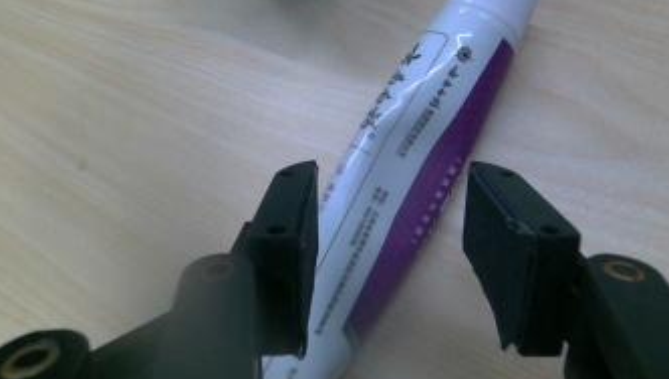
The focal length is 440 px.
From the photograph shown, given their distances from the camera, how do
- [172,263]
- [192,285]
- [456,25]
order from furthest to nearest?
[172,263], [456,25], [192,285]

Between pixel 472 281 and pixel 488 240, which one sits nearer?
pixel 488 240

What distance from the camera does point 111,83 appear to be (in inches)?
8.18

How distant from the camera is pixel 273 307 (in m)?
0.08

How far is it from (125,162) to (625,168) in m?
0.19

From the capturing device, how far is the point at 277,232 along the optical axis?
0.08m

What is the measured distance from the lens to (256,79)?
18.3cm

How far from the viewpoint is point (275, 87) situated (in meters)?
0.18

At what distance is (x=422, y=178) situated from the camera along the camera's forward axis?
13.6 cm

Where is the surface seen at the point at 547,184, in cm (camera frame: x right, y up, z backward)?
(6.9, 0.2, -13.9)

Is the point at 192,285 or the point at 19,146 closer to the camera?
the point at 192,285

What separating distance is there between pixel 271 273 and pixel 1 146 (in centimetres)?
21.6

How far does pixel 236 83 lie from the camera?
0.608ft

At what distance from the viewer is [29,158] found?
0.21m

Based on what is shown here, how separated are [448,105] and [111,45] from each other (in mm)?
170

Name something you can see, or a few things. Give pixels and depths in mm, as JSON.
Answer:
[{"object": "tube", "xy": [432, 130], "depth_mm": 133}]

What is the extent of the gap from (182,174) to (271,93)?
5.0cm

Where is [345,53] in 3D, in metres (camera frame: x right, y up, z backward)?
(0.005, 0.054, -0.172)
